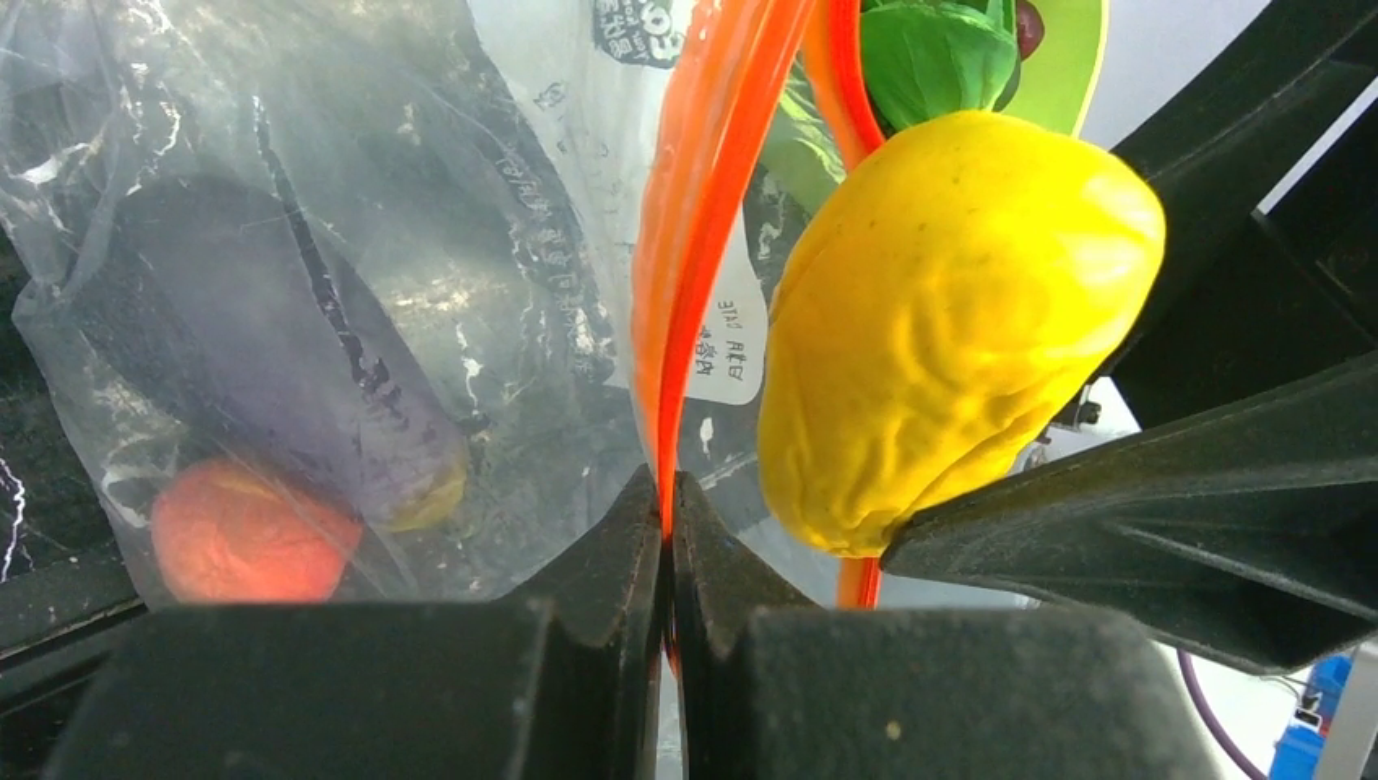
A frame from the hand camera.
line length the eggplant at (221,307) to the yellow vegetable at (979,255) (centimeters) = 25.7
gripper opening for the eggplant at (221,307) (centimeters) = 8.4
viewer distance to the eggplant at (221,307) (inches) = 9.7
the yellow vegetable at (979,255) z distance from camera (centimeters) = 8.4
